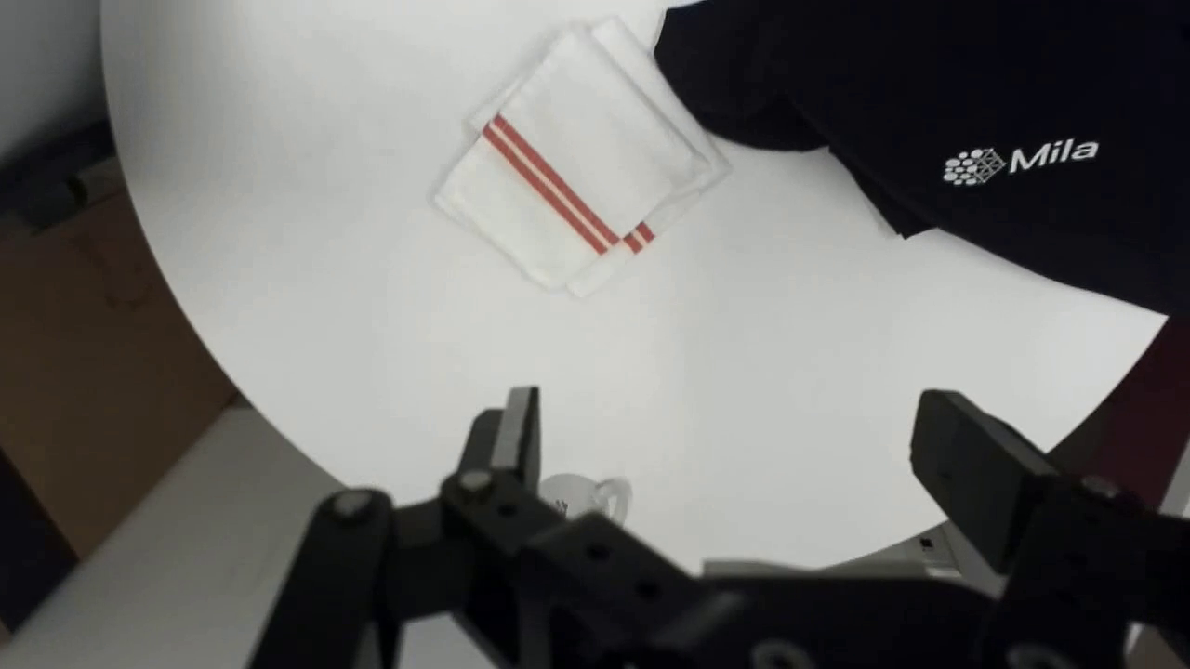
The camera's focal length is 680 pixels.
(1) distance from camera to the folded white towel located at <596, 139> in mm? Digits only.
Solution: 504
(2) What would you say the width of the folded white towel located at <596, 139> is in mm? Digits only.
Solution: 186
